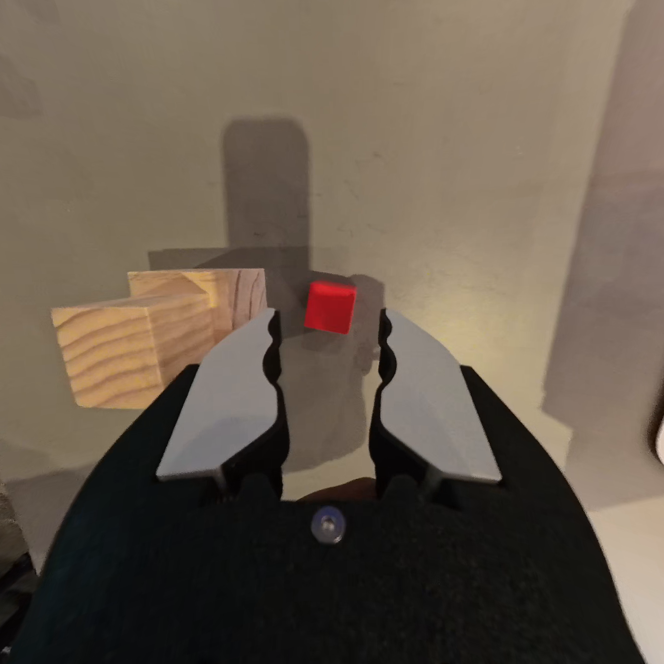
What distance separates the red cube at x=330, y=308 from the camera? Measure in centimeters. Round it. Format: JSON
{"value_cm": 15}

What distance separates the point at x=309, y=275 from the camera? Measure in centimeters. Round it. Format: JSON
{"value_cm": 17}

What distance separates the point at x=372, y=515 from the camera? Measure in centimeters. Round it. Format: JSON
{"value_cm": 5}

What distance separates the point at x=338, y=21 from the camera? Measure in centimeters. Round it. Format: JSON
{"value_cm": 14}

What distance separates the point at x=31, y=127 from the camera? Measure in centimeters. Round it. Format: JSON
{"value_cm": 17}

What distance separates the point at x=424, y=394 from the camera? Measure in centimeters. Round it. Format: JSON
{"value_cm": 8}

